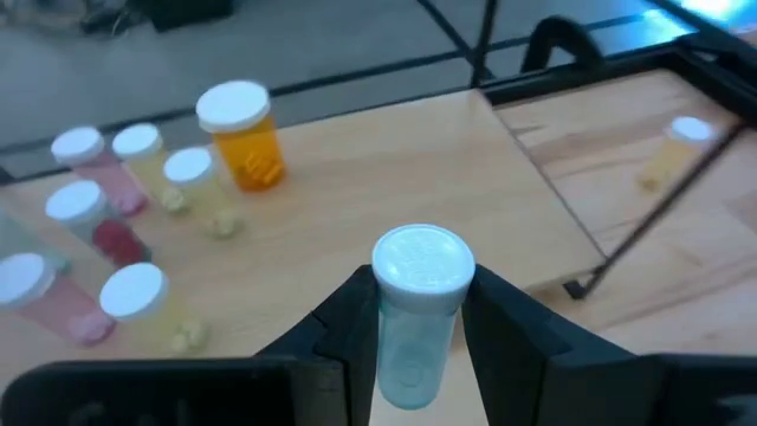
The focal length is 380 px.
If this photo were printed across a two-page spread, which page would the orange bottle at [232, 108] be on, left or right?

left

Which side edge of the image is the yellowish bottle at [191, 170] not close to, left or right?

right

